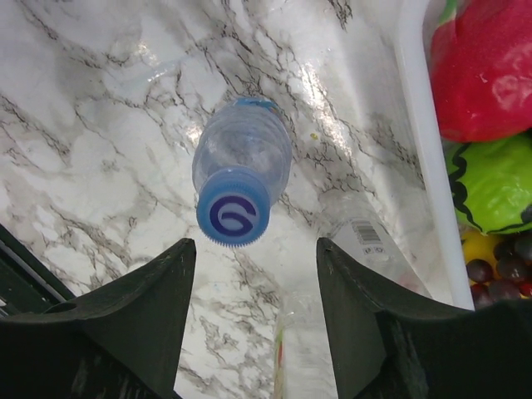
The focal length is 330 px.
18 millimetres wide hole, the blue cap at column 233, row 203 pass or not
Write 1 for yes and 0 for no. 0
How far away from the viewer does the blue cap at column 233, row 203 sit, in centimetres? ~13.2 centimetres
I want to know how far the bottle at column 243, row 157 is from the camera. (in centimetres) ~16.5 centimetres
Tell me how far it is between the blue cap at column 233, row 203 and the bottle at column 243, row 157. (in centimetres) ~4.0 centimetres
